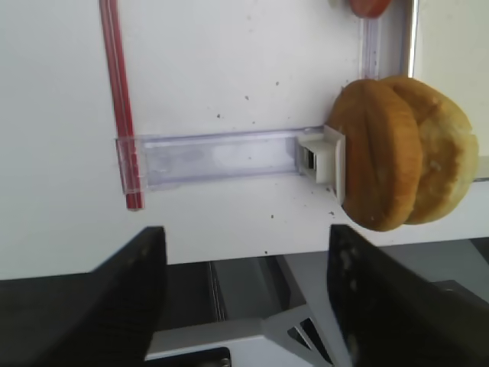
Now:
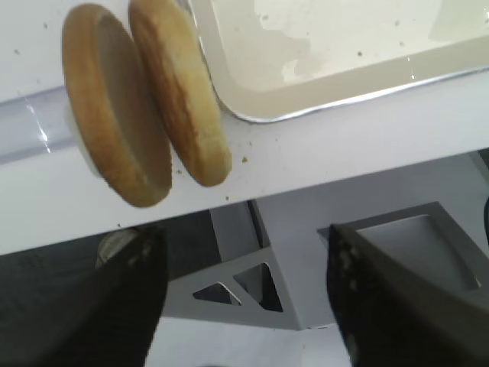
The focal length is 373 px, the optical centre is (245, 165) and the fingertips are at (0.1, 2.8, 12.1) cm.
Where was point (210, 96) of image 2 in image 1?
[477, 155]
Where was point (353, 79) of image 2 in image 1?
out of view
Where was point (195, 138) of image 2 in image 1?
[452, 182]
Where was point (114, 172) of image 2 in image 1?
[408, 197]
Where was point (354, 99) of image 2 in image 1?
out of view
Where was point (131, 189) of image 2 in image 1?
[403, 212]
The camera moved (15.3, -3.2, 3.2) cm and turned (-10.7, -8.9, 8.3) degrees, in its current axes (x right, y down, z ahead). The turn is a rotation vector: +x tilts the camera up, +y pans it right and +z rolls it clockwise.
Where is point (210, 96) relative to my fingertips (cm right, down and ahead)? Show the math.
Match in image 1: (477, 155)
Lens distortion: small
Corrected for the turn = (477, 155) rotated by (10.7, 8.9, -8.3) degrees = (567, 35)
Shift in x = 567 − 210 = 357 px
Pixels from centre = 567 − 245 = 322 px
Depth = (focal length × move right − pixels from centre × move ahead) / shift = (373 × 15.3 − 322 × 3.2) / 357 = (5706.9 − 1030.4) / 357 = 4676.5 / 357 = 13.1 cm
Right of the camera = (x − centre x) × depth / focal length = (210 − 245) × 13.1 / 373 = -1.2 cm
Down from the camera = (y − centre y) × depth / focal length = (96 − 165) × 13.1 / 373 = -2.4 cm
From the fingertips = (right, down, depth) − fingertips = (-1.2, -2.4, 13.1) − (0.1, 2.8, 12.1) = (-1.3, -5.2, 1.0) cm
Between the fingers? no
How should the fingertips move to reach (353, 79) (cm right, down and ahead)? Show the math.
Match in image 1: out of view, so can't triangulate
Depth ≈ 20.7 cm
Right of the camera = (x − centre x) × depth / focal length = (353 − 245) × 20.7 / 373 = 6.0 cm
Down from the camera = (y − centre y) × depth / focal length = (79 − 165) × 20.7 / 373 = -4.8 cm
From the fingertips = (right, down, depth) − fingertips = (6.0, -4.8, 20.7) − (0.1, 2.8, 12.1) = (5.9, -7.6, 8.6) cm
Between the fingers? no
